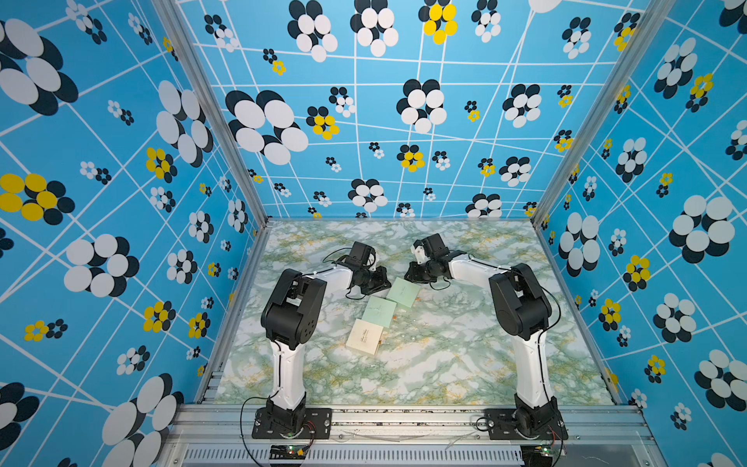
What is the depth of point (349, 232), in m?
1.19
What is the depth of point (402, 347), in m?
0.88
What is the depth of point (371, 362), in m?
0.86
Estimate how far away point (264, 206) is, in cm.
122.2
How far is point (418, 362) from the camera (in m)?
0.86
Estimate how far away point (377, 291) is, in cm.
92.7
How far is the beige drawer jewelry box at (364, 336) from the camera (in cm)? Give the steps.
Physical size: about 9.4 cm
Edges: (350, 331), (379, 342)
Apparent size = sqrt((379 - 350)^2 + (342 - 331)^2) = 31 px
Focal length: about 290 px
Depth = focal length * physical size / apparent size = 290 * 9.4 / 31 = 87.9 cm
